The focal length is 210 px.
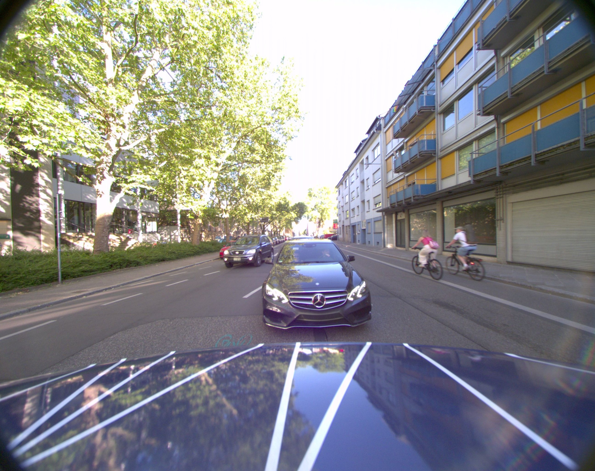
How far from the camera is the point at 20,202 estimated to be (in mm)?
12526

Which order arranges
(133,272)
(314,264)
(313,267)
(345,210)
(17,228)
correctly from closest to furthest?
(313,267), (314,264), (133,272), (17,228), (345,210)

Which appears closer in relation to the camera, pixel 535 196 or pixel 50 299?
pixel 50 299

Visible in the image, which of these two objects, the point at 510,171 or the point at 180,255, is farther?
the point at 180,255

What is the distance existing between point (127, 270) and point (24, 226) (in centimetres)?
856

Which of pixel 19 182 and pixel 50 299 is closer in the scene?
pixel 50 299

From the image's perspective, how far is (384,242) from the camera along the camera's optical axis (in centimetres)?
2164

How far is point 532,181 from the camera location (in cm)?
777

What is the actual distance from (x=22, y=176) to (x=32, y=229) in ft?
10.6

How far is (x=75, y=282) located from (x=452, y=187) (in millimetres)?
18479

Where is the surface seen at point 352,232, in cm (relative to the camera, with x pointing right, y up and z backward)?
(926, 92, -3603)

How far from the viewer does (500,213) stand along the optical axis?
29.6 ft

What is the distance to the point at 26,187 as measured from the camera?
12836 mm

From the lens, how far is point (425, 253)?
23.8 ft

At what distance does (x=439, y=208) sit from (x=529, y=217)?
5.03 m

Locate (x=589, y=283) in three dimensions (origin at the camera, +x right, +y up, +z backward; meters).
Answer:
(8.47, -1.33, -6.09)

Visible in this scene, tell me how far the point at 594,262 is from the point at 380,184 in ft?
57.2

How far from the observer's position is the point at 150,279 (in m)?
9.26

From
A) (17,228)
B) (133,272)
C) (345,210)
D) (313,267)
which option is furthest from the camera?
(345,210)

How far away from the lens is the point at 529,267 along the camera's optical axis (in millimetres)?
8015

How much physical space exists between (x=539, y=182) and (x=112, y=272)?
17837 mm

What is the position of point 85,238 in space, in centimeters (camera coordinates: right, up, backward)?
(-1664, -3, -1631)

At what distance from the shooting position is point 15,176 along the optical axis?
12.3 metres
